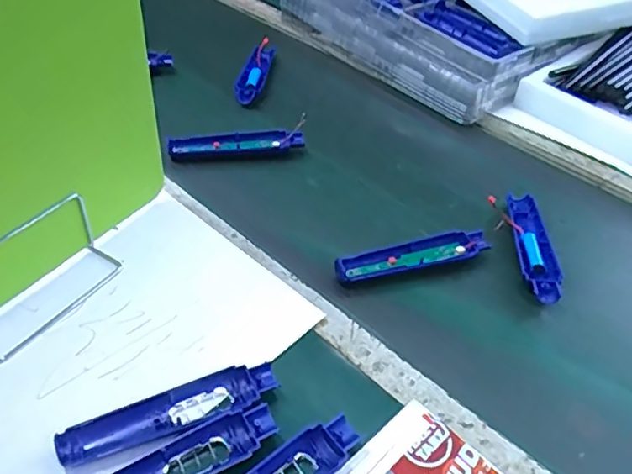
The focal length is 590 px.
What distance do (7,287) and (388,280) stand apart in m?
0.367

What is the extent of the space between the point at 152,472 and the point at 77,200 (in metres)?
0.269

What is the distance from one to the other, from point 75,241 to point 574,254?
0.534m

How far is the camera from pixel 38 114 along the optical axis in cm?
47.0

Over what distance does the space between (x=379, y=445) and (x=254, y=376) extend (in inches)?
4.59

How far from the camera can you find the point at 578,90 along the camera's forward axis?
2.822ft

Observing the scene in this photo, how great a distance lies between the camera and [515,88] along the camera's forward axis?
869 mm

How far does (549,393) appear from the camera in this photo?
54.2cm

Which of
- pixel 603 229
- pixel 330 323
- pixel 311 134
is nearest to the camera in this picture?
pixel 330 323

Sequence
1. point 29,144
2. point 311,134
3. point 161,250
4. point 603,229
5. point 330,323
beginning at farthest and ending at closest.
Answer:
point 311,134 → point 603,229 → point 161,250 → point 330,323 → point 29,144

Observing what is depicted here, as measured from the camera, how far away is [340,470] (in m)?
0.458

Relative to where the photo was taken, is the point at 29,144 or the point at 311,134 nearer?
the point at 29,144

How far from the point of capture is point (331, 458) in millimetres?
458

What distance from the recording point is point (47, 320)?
0.547 metres

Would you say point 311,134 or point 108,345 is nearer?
point 108,345

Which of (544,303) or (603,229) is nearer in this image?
(544,303)

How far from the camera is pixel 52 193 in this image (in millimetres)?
572

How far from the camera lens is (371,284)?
614 millimetres

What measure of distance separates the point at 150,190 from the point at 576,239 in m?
0.494

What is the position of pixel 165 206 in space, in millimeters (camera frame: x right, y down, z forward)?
(-170, -35, 669)

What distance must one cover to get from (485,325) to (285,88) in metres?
0.503

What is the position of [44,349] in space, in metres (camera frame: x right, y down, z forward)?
(-0.240, 0.099, 0.524)

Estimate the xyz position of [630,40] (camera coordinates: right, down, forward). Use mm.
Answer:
(484, -302, 910)
